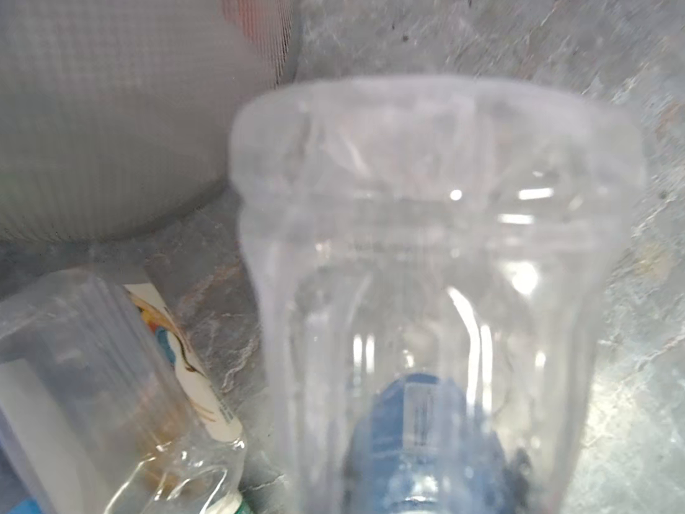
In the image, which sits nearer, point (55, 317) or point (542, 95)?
point (55, 317)

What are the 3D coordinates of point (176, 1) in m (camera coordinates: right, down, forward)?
(-0.047, -0.071, 0.132)

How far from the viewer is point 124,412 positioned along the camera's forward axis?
185 millimetres

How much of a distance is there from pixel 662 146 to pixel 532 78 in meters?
0.080

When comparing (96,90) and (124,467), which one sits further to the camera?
(124,467)

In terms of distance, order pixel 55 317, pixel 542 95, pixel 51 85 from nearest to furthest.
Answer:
pixel 51 85 < pixel 55 317 < pixel 542 95

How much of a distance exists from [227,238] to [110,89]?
0.108m

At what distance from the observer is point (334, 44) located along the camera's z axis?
229 millimetres

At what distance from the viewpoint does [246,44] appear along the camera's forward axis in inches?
6.96

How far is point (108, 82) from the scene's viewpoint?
0.421 ft

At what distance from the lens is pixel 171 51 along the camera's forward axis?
140 millimetres

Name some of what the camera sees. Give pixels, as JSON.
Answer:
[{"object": "clear plastic bottle", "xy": [436, 295]}]

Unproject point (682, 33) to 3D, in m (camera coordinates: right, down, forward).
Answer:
(0.190, -0.118, 0.200)

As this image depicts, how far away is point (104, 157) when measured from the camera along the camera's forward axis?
0.504ft

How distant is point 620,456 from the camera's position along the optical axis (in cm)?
19.6

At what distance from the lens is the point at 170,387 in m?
0.188

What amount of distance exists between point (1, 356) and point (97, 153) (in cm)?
8.5

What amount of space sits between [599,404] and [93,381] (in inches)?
9.04
